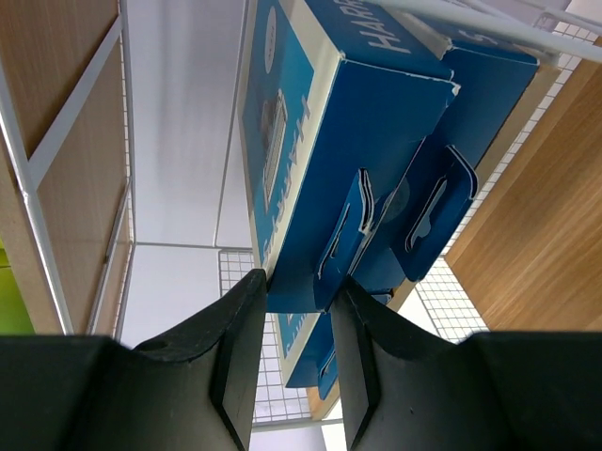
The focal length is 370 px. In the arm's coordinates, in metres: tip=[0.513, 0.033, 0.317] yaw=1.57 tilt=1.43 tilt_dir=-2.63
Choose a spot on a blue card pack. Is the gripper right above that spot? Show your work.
Blue card pack: pixel (367, 103)
Where the gripper would land: (291, 270)
Gap right in the image ~ 0.062 m
Gap up in the image ~ 0.041 m
Image right, in the arm's axes = (cos(yaw), sin(yaw)) = (cos(1.57), sin(1.57)) = (0.001, 1.000)
Image up, in the arm's axes = (-sin(yaw), cos(yaw)) = (-1.000, 0.001)
Move = gap right * image right + gap up * image up = 0.062 * (0.001, 1.000) + 0.041 * (-1.000, 0.001) = (-0.041, 0.062) m
Goal = tip + move = (0.513, 0.033) + (-0.041, 0.062) = (0.472, 0.095) m
Distance to move = sqrt((-0.041)**2 + 0.062**2) = 0.074 m
Lined up (within 0.02 m)? 0.074 >= 0.02, so no
